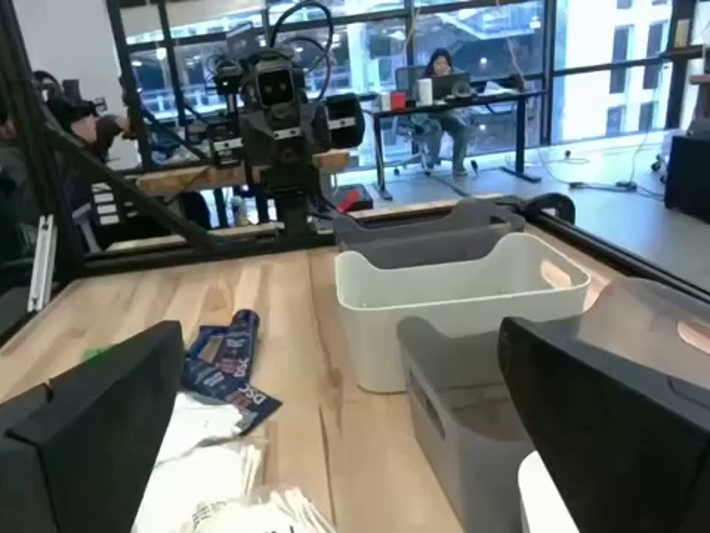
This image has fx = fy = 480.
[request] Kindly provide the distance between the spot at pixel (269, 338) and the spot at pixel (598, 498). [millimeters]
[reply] 438 mm.
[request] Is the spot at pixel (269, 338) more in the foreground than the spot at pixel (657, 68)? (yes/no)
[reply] Yes.
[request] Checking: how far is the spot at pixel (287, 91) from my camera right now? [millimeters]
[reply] 568 mm.
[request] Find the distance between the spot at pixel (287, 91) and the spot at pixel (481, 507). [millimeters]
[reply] 479 mm.
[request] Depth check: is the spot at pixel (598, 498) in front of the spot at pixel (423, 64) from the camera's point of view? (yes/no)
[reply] Yes.
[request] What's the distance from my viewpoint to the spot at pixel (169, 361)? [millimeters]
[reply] 94 mm.
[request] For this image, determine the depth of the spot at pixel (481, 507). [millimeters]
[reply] 253 mm.
